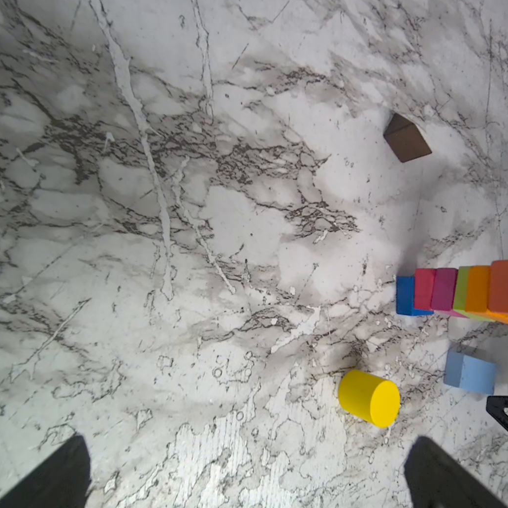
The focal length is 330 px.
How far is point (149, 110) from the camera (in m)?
0.180
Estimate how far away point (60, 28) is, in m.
0.160
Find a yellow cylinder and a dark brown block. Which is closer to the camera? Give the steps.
Yellow cylinder: at (369, 397), depth ≈ 22.0 cm
Dark brown block: at (402, 135), depth ≈ 25.8 cm
Comparison: 22.0 < 25.8
Closer: yellow cylinder
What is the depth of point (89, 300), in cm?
16.5
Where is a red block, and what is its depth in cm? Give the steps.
Pixel: (422, 274)
Opposite edges: (422, 309), (425, 269)
Span in the image = sqrt((425 - 422)^2 + (309 - 269)^2) = 40 px
Physical span ≈ 2.9 cm
Distance from the camera = focal length * physical span / span in the image = 330 * 2.9 / 40 = 23.9 cm
